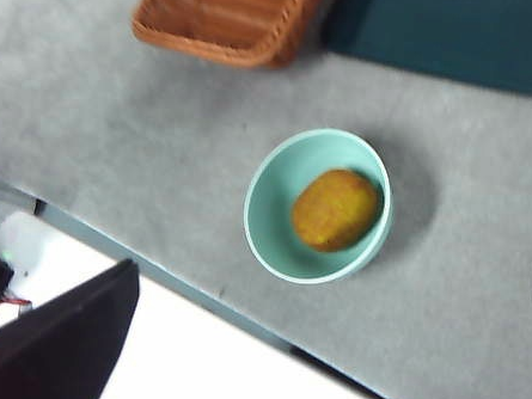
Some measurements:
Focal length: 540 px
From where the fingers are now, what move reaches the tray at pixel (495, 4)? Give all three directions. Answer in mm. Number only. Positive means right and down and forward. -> 137, -17, 376
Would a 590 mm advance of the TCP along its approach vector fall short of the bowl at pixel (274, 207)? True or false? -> false
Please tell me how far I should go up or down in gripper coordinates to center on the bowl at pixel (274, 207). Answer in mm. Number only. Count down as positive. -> 137
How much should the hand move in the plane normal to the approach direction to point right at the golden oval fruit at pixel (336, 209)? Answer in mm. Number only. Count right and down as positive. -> -1, 123
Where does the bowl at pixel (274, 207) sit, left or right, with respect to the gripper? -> left
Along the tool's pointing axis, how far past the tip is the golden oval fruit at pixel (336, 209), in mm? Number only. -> 262
